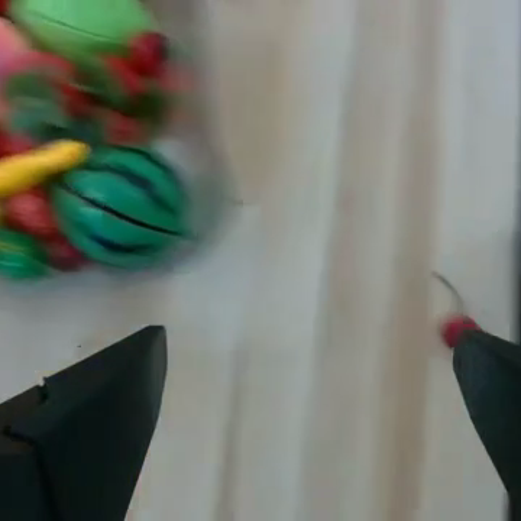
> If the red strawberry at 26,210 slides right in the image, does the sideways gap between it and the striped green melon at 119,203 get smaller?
yes
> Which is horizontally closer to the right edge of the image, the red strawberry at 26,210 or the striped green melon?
the striped green melon
